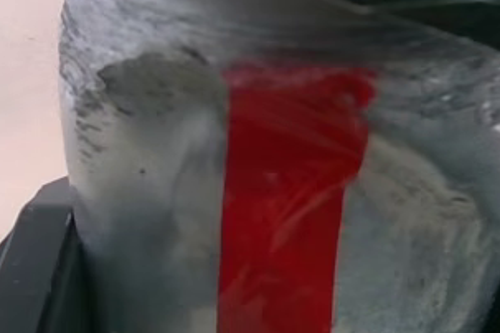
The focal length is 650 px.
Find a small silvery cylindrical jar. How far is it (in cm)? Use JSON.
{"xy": [299, 167], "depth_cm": 5.7}
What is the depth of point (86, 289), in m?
0.073
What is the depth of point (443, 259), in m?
0.062
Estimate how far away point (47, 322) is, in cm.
6.2
